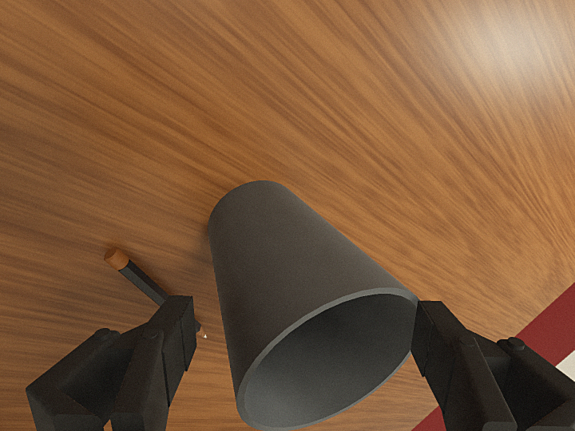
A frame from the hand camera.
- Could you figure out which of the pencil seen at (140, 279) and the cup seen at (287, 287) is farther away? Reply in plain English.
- In terms of distance to the camera, between the pencil seen at (140, 279) and the cup seen at (287, 287) the larger belongs to the pencil.
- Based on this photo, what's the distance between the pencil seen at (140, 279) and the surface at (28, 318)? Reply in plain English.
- The vector from the pencil seen at (140, 279) to the surface at (28, 318) has a length of 6.5 cm.
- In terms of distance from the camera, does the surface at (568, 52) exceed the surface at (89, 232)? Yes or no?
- Yes
